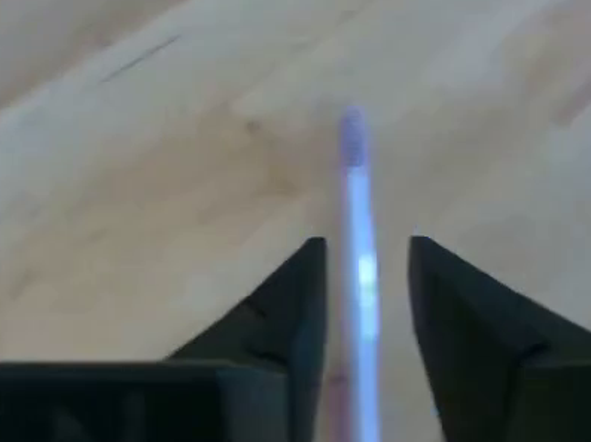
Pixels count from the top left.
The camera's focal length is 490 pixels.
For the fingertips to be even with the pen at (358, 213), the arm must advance 0.058 metres.
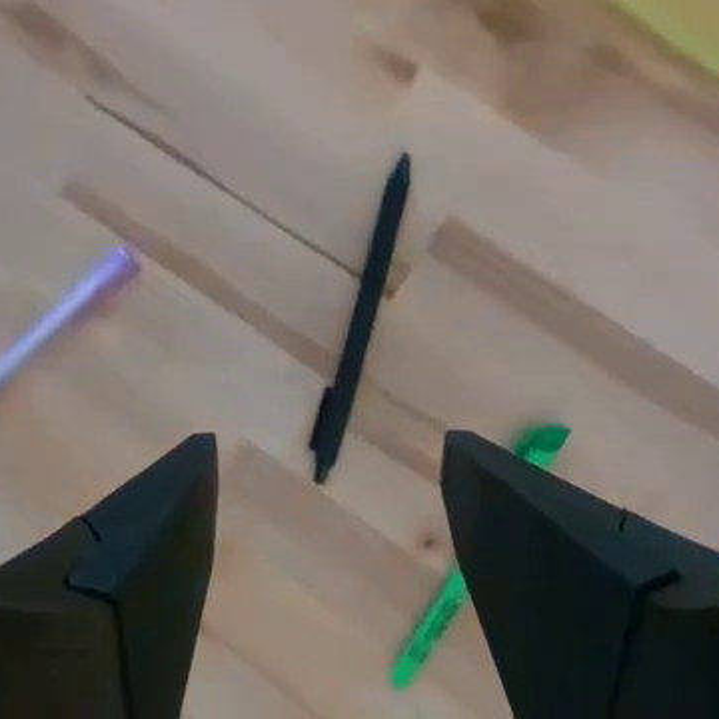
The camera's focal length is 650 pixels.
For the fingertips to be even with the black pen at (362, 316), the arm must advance 0.174 metres.
